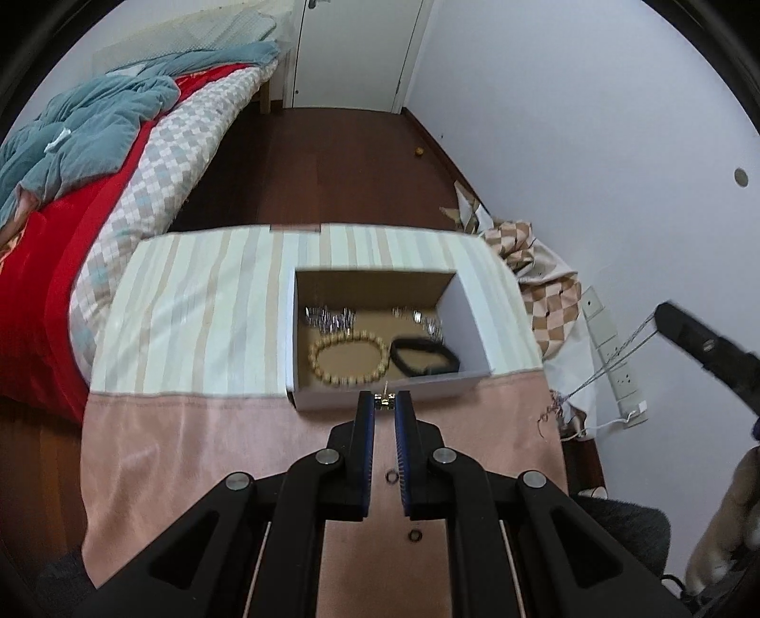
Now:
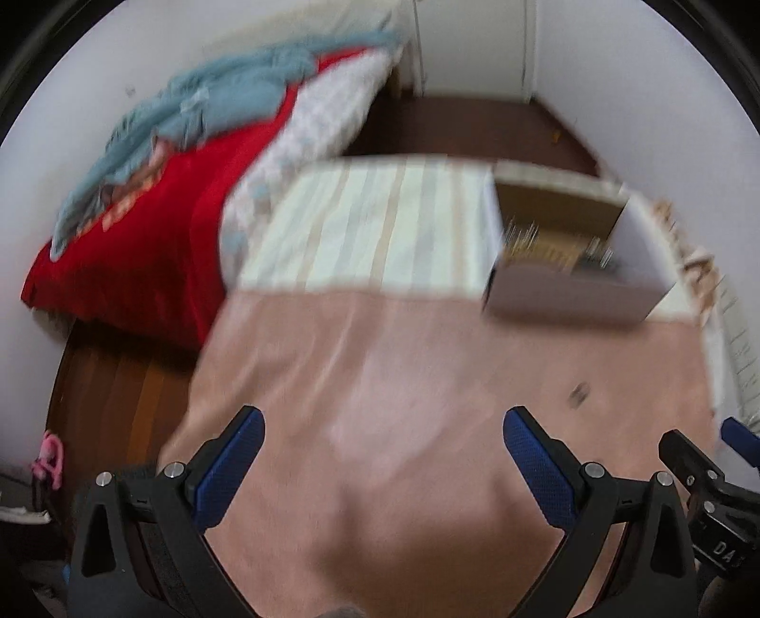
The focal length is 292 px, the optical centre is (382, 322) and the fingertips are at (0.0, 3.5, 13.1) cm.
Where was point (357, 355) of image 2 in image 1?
[193, 463]
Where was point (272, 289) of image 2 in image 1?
[118, 396]
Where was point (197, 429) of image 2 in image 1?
[98, 533]
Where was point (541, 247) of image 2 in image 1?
[353, 335]
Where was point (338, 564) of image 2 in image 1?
out of view
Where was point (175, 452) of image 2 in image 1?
[91, 552]
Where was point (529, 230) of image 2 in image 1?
[343, 315]
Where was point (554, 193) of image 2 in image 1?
[369, 272]
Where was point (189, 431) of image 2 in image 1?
[93, 535]
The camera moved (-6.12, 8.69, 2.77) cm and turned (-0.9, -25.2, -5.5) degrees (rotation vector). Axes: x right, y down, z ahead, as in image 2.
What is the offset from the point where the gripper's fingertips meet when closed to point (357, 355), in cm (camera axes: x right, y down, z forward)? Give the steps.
Same point in image 1: (193, 463)
Lens distortion: too large to triangulate
Estimated depth ≈ 23.9 cm
Right of the camera = (x − centre x) × depth / focal length = (357 − 382) × 23.9 / 292 = -2.0 cm
Down from the camera = (y − centre y) × depth / focal length = (355 − 322) × 23.9 / 292 = 2.7 cm
Offset = (right, down, depth) − fingertips = (-2.0, 2.7, 23.9) − (0.0, 3.5, 13.1) = (-2.0, -0.8, 10.8) cm
Would the fingertips close on that exact spot? no
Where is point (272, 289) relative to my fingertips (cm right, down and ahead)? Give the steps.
Same point in image 1: (118, 396)
Lens distortion: too large to triangulate
Estimated depth ≈ 28.4 cm
Right of the camera ≈ -11.3 cm
Down from the camera ≈ -3.5 cm
Offset = (right, down, depth) − fingertips = (-11.3, -3.5, 28.4) − (0.0, 3.5, 13.1) = (-11.3, -7.0, 15.3) cm
Would the fingertips close on that exact spot? no
